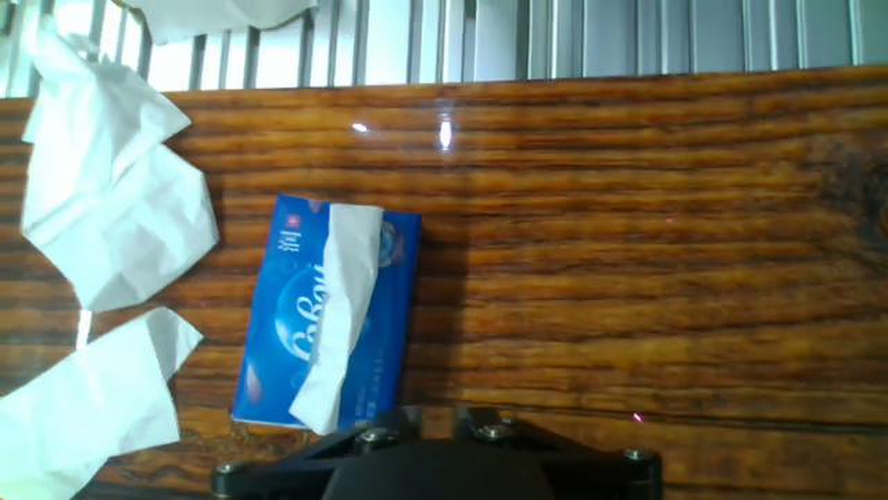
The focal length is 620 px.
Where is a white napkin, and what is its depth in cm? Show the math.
Pixel: (90, 414)
Edges: (68, 355), (121, 453)
Span in the image = sqrt((121 - 68)**2 + (453 - 355)**2) = 111 px
True span ~ 7.5 cm
Depth = focal length * true span / span in the image = 620 * 7.5 / 111 = 41.9 cm
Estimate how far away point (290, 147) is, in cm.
44.7
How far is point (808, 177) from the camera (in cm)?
43.6
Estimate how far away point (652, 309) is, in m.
0.423
